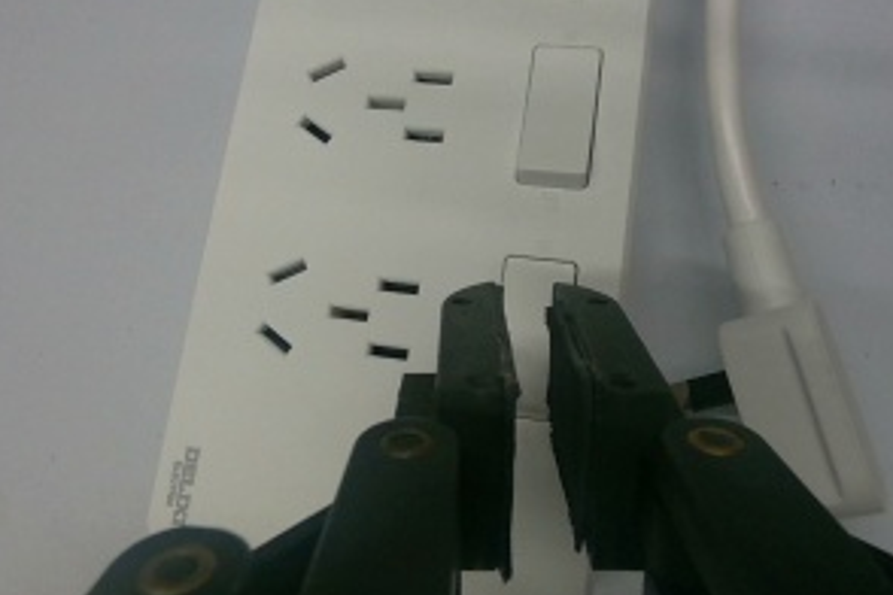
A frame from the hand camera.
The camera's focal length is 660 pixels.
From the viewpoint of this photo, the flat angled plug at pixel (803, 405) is 10.4 centimeters away.
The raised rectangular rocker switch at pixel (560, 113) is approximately 1.3 centimeters in width.
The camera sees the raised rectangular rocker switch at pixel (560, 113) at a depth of 12.9 centimeters.
